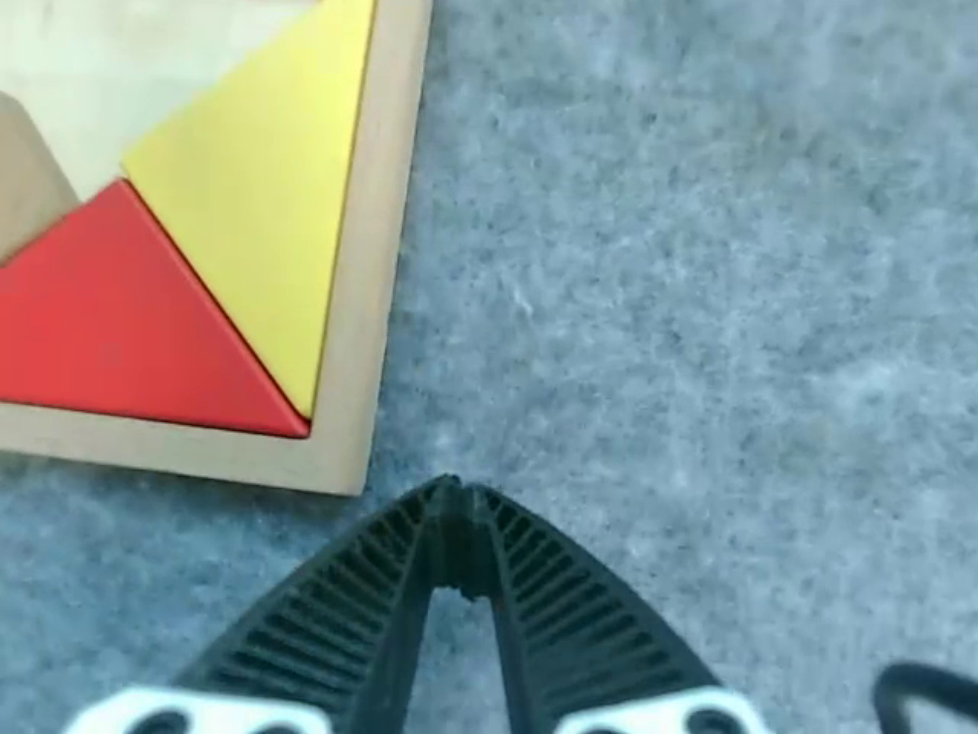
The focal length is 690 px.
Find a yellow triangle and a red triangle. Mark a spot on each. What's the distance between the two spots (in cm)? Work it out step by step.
Yellow triangle: pixel (242, 175), depth ≈ 13.9 cm
Red triangle: pixel (113, 329), depth ≈ 13.7 cm
Offset across the image ≈ 4.0 cm
Depth offset = 13.9 - 13.7 = 0.2 cm
Total distance = √(offset across the image² + depth offset²) = √(4.0² + 0.2²) = 4.0 cm
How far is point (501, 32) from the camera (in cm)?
14.9
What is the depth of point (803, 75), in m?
0.14
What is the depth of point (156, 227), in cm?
14.0
